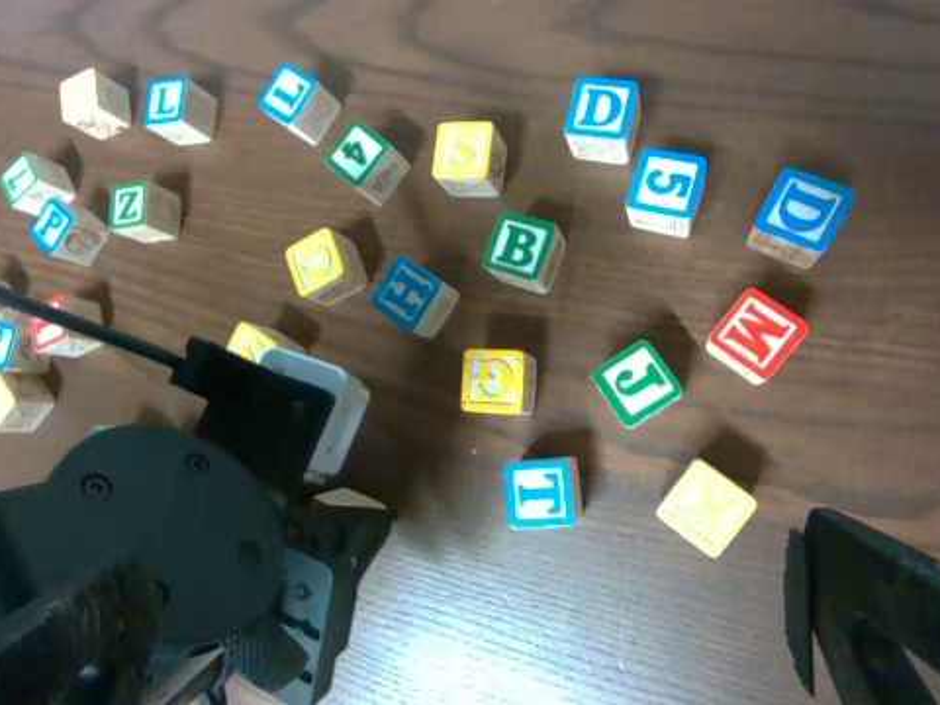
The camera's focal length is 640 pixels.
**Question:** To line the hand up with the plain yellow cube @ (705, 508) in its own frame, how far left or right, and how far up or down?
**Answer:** 0.106 m right; 0.101 m down

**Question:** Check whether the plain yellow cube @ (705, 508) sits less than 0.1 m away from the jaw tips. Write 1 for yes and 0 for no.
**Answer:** 0

